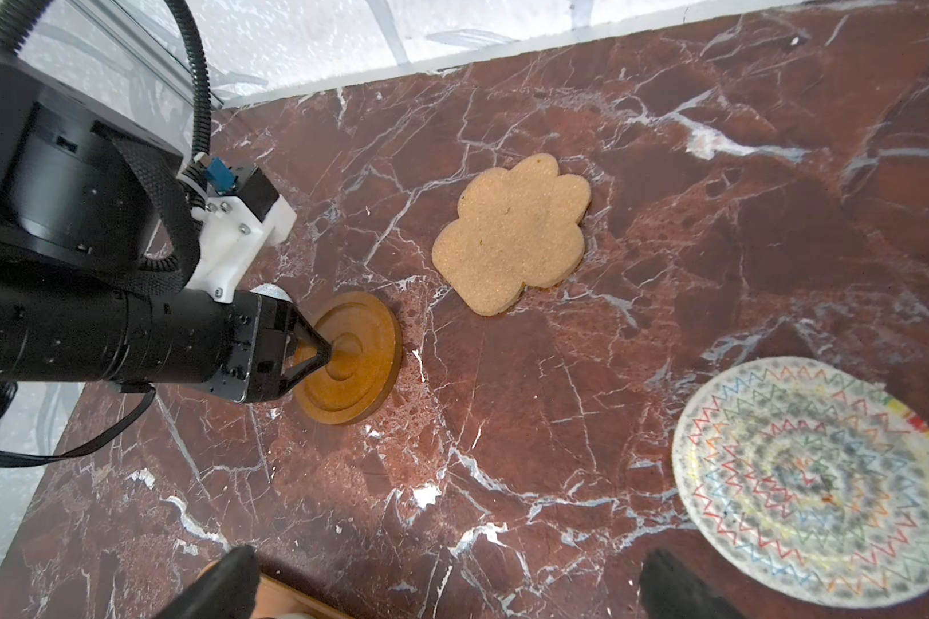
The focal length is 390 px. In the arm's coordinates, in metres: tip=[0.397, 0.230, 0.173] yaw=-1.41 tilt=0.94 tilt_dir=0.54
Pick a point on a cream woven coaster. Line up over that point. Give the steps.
Cream woven coaster: at (819, 481)
Going straight down, the gripper lands at: (562, 531)
Gap right in the image ~ 0.123 m
Gap up in the image ~ 0.023 m
Image right, in the arm's axes = (cos(yaw), sin(yaw)) = (cos(-1.41), sin(-1.41)) = (0.160, -0.987)
Image up, in the arm's axes = (-sin(yaw), cos(yaw)) = (0.987, 0.160)
Move = gap right * image right + gap up * image up = 0.123 * (0.160, -0.987) + 0.023 * (0.987, 0.160) = (0.042, -0.118) m
Target = tip + move = (0.397, 0.230) + (0.042, -0.118) = (0.439, 0.112) m
Length of the move = sqrt(0.042**2 + (-0.118)**2) = 0.125 m
Already lined up (within 0.02 m)? 0.125 >= 0.02, so no
